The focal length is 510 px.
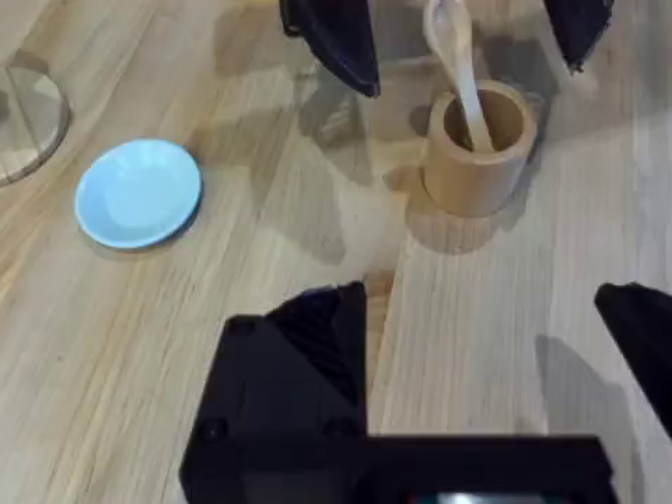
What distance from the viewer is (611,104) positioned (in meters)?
0.340

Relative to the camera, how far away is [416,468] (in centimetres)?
8.8

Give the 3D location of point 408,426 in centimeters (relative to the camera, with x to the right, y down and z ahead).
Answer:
(3.8, 9.2, 26.6)

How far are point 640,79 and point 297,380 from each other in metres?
0.352

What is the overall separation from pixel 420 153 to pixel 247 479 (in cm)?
27.4

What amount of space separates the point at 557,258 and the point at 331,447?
245 millimetres

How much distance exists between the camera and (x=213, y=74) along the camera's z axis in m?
0.381

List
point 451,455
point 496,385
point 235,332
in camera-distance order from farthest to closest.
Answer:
1. point 496,385
2. point 235,332
3. point 451,455

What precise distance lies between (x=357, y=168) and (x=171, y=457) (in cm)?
20.1

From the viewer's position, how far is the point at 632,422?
0.839ft

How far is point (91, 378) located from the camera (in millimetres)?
293

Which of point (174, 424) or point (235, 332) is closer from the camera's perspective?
point (235, 332)

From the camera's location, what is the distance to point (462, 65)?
0.262m

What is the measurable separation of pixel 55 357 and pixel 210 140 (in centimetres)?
16.5

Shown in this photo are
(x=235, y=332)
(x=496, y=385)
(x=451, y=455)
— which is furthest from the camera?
(x=496, y=385)

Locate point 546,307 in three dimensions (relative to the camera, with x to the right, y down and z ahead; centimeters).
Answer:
(12.1, 3.2, 28.6)

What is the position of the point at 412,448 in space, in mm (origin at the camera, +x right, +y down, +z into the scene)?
(14, 36, 92)

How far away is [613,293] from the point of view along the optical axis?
0.531ft

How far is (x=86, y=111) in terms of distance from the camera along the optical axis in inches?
14.83

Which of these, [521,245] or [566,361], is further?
[521,245]

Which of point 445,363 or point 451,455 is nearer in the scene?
point 451,455

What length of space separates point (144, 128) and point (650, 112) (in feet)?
1.141

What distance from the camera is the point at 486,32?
376mm
